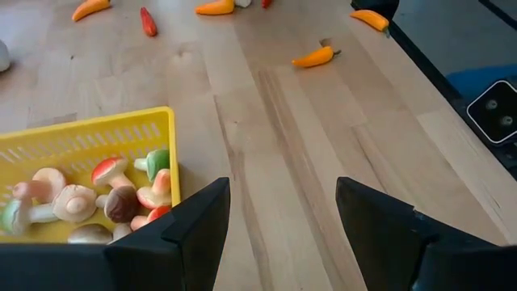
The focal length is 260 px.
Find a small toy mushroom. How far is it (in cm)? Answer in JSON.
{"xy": [119, 203], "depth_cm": 18.9}
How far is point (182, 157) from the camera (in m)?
0.238
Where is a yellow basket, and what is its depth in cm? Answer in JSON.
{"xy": [67, 146], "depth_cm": 19.9}
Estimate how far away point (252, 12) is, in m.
0.354
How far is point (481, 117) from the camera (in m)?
0.235
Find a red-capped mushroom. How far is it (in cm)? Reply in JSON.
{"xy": [153, 195], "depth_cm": 19.4}
